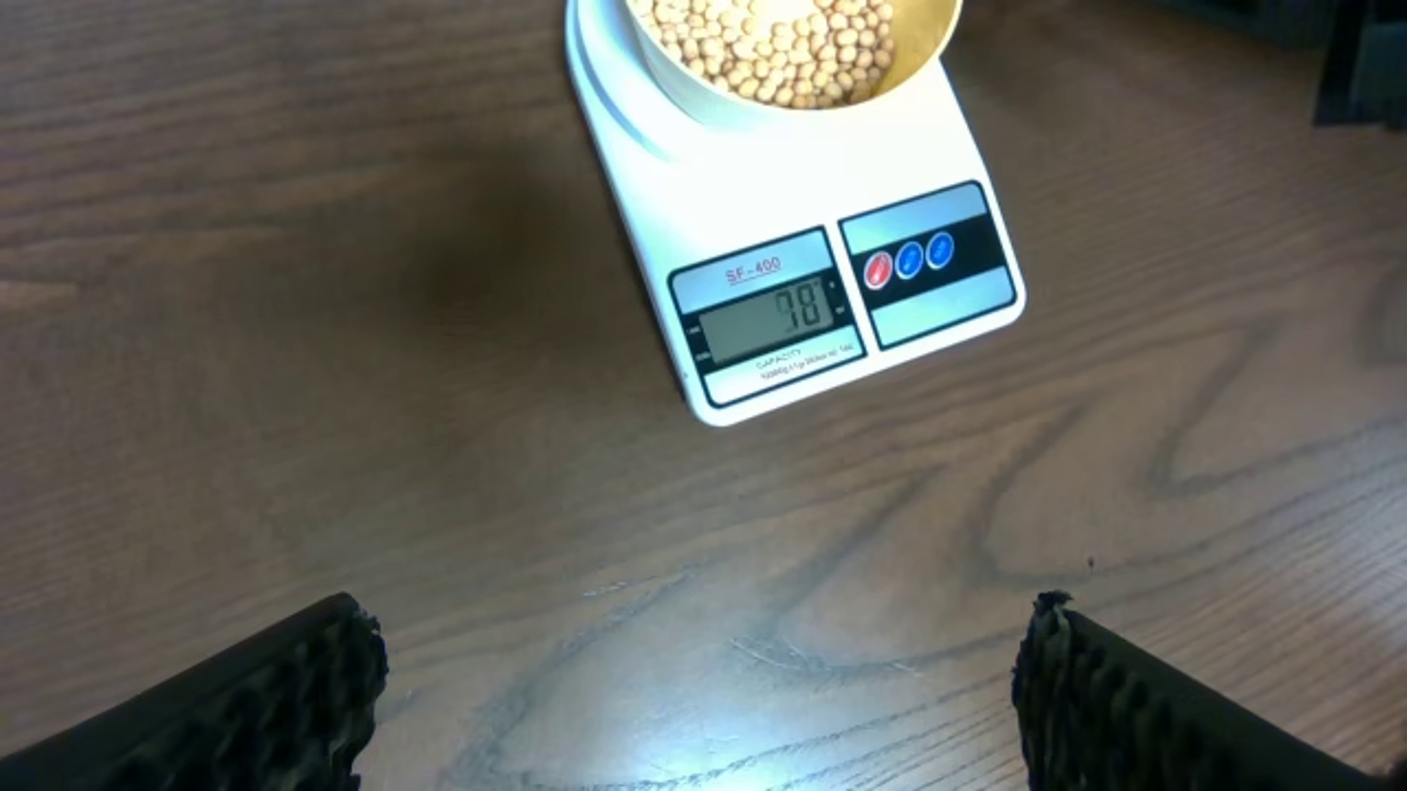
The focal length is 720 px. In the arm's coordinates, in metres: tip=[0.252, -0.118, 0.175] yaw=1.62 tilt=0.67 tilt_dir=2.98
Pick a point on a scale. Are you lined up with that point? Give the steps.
Scale: pixel (836, 297)
Where the gripper would land if lowered vertically: (629, 576)
Error right in the image ≈ 0.077 m
Error up in the image ≈ 0.108 m
Image right, in the arm's axes = (cos(yaw), sin(yaw)) = (cos(1.62), sin(1.62)) = (-0.049, 0.999)
Image up, in the arm's axes = (-sin(yaw), cos(yaw)) = (-0.999, -0.049)
Move = error right × image right + error up × image up = 0.077 × (-0.049, 0.999) + 0.108 × (-0.999, -0.049) = (-0.112, 0.072) m
New position = tip + move = (0.252, -0.118) + (-0.112, 0.072) = (0.140, -0.046) m
Length of the move = √((-0.112)² + 0.072²) = 0.133 m
Lined up (within 0.02 m)? 0.133 ≥ 0.02, so no
